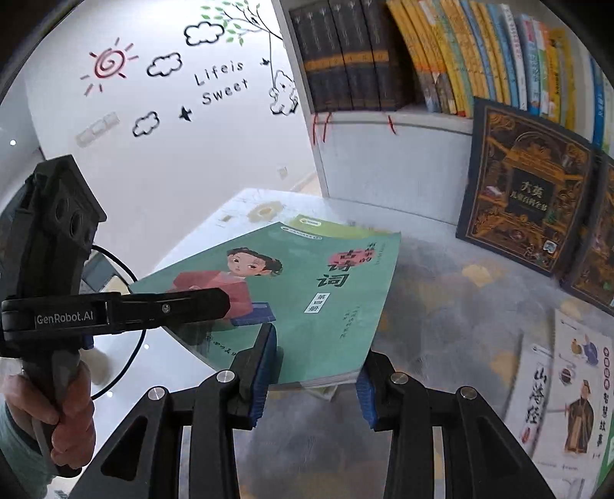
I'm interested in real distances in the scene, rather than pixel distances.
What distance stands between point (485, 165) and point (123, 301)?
1.325 ft

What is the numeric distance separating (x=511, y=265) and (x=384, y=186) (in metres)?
0.265

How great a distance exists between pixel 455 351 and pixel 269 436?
0.711 ft

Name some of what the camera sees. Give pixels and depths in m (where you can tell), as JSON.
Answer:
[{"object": "patterned tablecloth", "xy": [441, 307], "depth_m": 0.258}, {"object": "cover", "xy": [307, 276]}]

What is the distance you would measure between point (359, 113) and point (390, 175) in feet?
0.401

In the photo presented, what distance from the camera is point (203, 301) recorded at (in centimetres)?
13.8

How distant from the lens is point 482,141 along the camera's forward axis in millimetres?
217

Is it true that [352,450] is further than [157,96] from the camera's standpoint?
No

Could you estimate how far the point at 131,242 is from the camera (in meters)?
1.086

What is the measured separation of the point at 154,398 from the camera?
0.198 feet

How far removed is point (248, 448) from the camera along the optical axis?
18.5 cm

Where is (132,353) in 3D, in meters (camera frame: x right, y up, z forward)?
(-0.299, -0.142, 0.303)

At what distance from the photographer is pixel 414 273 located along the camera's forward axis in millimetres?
308

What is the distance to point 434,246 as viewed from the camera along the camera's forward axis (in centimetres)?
33.7

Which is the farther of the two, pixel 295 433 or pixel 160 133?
pixel 160 133

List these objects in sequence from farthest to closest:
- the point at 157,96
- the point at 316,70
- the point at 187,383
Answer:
the point at 157,96, the point at 316,70, the point at 187,383

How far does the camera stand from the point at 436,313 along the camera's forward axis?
0.255 m

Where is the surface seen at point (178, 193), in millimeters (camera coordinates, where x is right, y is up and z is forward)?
(-804, 472, 1252)
